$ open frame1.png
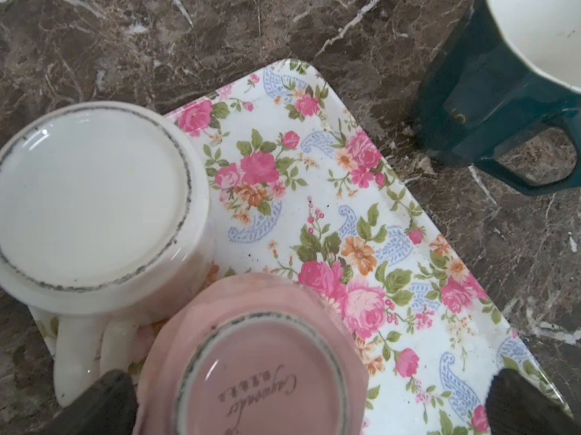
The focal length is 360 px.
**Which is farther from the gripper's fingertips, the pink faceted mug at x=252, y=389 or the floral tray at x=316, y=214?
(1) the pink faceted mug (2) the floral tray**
2

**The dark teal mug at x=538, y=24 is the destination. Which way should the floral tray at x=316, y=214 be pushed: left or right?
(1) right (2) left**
1

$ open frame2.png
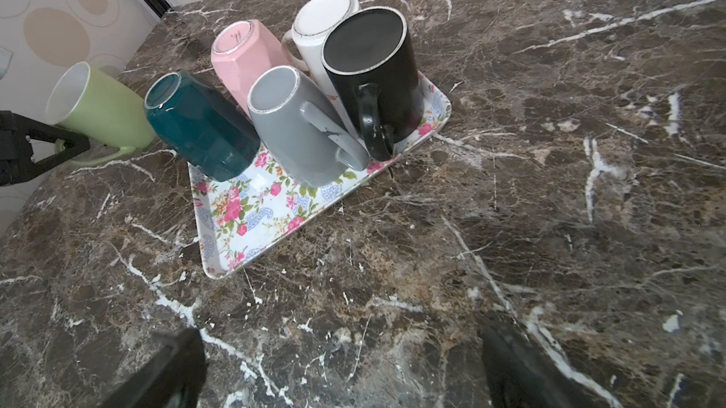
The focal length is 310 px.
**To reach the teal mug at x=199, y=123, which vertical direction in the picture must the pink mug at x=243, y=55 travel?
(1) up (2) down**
2

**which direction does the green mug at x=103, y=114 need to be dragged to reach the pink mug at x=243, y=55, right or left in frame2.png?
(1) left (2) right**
2

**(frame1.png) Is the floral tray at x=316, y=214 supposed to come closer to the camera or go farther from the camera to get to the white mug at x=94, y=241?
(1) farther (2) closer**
2

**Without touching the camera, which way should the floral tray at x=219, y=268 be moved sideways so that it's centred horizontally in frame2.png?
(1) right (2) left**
1

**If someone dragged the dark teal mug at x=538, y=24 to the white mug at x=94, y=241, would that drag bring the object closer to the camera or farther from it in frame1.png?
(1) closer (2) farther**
1

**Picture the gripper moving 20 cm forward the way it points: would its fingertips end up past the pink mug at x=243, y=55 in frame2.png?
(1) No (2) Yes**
1

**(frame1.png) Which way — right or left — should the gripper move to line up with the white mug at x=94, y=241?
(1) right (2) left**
2

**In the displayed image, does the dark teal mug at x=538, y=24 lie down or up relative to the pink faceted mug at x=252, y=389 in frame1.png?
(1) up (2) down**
1

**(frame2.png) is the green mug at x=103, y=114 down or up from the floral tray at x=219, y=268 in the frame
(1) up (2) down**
1

